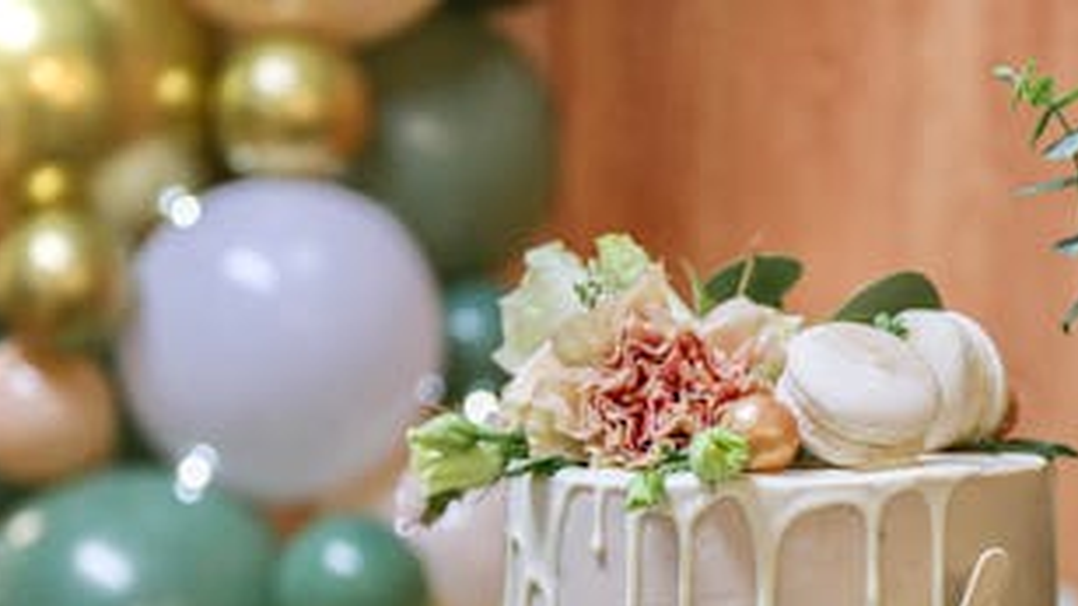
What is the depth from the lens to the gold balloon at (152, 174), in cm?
246.5
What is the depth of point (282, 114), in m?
2.44
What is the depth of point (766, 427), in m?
1.45
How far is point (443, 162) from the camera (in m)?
2.56
